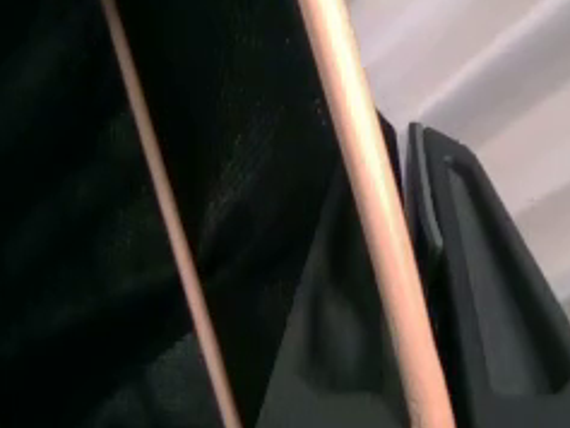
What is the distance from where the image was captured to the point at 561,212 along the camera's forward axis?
4.321ft

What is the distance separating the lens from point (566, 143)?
1.270 m

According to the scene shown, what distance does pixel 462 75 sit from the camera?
1.397 m

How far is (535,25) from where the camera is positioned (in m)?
1.256

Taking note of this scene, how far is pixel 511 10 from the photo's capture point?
1.285 metres

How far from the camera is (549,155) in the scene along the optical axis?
1.301m

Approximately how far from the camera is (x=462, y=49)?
4.539 ft
